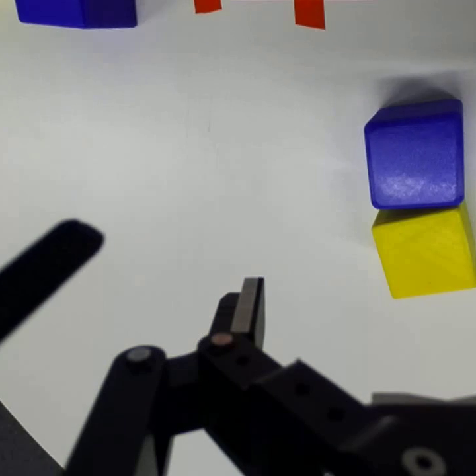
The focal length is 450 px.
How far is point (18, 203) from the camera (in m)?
0.417
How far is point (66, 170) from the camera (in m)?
0.381
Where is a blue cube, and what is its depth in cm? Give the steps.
Location: (414, 131)
Endpoints: (367, 156), (463, 152)
Apparent size = √((463 − 367)² + (156 − 152)²) = 96 px
Physical size ≈ 4.8 cm
Depth = focal length × physical size / apparent size = 450 × 4.8 / 96 = 22.5 cm
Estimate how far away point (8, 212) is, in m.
0.426
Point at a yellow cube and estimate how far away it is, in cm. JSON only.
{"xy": [423, 237], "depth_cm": 25.0}
